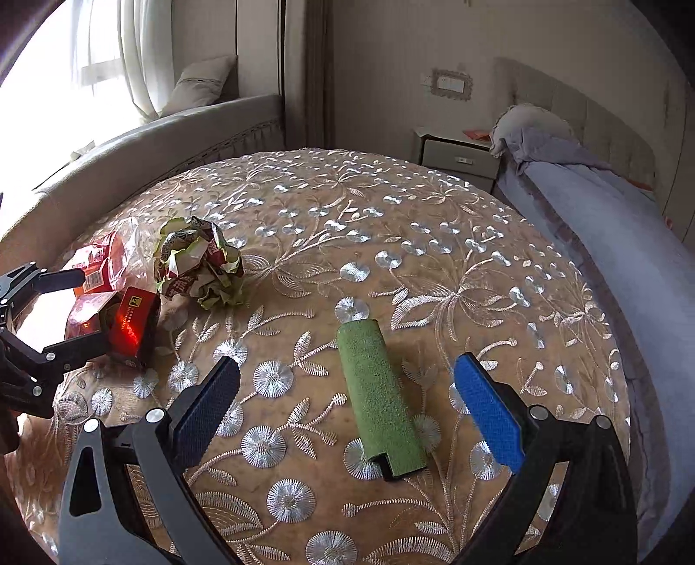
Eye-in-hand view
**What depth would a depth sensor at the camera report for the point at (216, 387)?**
8.7 cm

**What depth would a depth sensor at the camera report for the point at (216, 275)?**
17.6 cm

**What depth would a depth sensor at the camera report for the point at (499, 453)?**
6.3 cm

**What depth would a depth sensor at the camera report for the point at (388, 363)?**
13.7 cm

